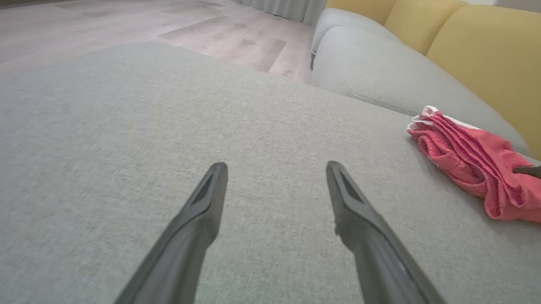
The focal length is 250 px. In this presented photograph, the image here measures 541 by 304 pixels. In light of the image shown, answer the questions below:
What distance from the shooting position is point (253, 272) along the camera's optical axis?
0.529ft

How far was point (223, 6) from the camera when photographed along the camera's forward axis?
2.962 meters

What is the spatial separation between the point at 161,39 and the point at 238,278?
174.0 cm

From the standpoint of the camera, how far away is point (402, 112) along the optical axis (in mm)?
614

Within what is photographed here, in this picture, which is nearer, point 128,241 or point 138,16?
point 128,241

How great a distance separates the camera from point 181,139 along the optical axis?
23.6 cm

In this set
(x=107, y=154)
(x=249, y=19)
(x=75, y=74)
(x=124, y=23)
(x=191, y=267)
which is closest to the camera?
(x=191, y=267)

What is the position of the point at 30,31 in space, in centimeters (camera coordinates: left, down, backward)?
(120.7, -60.6, -122.7)

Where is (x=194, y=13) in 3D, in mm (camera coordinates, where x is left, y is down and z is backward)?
(711, -1296, -2334)

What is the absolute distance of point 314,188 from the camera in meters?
0.222

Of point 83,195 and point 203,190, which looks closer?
point 203,190

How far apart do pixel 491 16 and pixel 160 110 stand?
1459 millimetres

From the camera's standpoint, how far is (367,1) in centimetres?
244.3

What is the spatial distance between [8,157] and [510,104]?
1180 mm

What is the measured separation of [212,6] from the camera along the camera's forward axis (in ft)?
9.180

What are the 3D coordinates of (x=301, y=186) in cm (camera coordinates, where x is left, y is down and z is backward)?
(-2.8, 3.0, -22.1)

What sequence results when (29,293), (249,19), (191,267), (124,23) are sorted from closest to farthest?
(191,267) < (29,293) < (124,23) < (249,19)

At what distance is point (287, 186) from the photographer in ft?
0.717

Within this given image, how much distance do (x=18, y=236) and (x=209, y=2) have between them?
11.145 feet

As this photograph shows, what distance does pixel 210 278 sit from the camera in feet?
0.505

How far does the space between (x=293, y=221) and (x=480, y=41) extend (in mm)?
1364

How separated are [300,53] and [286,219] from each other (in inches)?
83.74

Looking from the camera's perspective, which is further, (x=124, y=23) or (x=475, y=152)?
(x=124, y=23)
